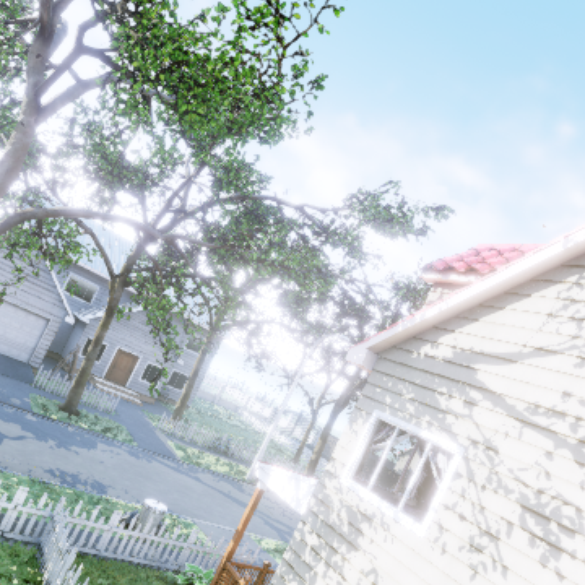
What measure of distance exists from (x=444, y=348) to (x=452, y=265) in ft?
5.76

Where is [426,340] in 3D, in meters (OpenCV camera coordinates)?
(2.25, 0.86, 8.68)

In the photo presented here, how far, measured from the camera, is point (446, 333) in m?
8.41

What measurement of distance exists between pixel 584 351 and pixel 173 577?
10076mm

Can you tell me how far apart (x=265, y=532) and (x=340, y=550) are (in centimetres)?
1199

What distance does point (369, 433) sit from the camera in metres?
8.64

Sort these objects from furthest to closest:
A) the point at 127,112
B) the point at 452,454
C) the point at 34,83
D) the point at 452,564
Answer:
the point at 34,83 → the point at 127,112 → the point at 452,454 → the point at 452,564

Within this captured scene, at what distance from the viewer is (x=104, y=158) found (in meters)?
22.2

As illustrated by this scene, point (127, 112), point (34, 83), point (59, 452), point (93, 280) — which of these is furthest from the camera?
point (93, 280)

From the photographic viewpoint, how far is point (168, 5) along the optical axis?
31.6ft

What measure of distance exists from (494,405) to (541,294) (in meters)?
1.70

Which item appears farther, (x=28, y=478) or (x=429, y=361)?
(x=28, y=478)

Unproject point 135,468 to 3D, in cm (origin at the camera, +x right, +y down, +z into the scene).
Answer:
(-596, 678, 1893)

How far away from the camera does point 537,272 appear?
7581 millimetres

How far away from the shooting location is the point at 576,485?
5751 mm

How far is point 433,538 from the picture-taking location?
22.0 ft

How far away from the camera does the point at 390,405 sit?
854 cm

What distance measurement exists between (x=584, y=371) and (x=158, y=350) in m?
30.1

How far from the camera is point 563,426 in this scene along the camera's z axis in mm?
6214

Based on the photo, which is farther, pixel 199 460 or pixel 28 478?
pixel 199 460

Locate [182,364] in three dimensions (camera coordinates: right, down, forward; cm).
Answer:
(-730, 505, 3433)

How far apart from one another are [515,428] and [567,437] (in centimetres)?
68

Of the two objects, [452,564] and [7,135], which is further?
[7,135]
